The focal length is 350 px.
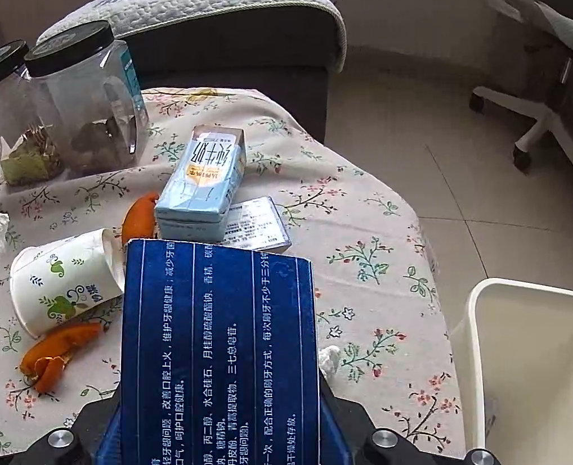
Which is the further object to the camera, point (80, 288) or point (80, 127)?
point (80, 127)

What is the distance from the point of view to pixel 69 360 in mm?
207

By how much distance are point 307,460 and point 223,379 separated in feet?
0.110

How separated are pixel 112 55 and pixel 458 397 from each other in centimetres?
41.3

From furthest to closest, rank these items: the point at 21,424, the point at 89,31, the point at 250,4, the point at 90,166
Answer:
the point at 250,4 → the point at 90,166 → the point at 89,31 → the point at 21,424

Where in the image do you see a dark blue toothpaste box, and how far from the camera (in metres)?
(219,402), 0.080 metres

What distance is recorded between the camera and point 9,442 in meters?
0.157

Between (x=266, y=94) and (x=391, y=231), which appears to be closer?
(x=391, y=231)

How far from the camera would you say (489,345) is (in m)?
0.315

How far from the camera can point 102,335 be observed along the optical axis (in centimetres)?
22.4

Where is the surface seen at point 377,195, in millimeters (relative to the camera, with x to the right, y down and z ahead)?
(91, -38, 336)

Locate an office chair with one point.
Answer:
(563,71)

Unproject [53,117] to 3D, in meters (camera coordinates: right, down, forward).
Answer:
(-0.224, -0.127, 0.278)

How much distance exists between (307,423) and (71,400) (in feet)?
0.648

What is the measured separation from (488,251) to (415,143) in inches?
14.19

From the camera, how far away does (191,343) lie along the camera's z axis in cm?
8.5

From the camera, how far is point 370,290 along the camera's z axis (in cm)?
26.2

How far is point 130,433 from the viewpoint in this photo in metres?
0.070

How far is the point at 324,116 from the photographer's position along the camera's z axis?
66.8 cm

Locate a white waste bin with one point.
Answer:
[546,398]
